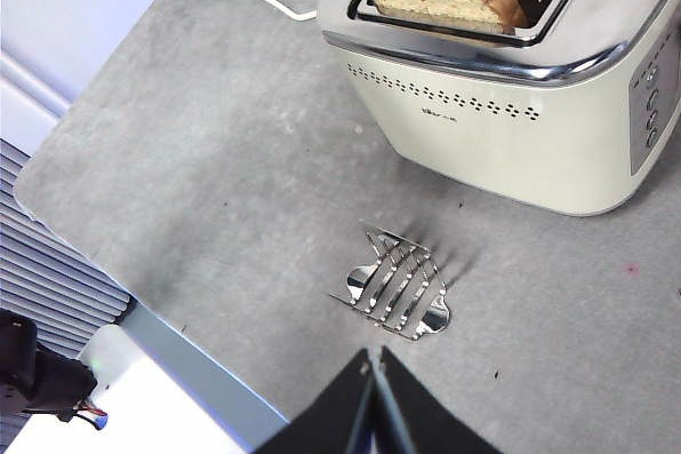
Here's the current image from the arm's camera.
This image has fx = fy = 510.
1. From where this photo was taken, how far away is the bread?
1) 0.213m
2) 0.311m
2
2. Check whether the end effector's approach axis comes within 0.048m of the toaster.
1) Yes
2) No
2
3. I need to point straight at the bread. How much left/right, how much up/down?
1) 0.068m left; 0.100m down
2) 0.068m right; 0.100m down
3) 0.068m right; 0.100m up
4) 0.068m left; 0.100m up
3
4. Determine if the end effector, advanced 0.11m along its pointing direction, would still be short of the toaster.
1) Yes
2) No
1
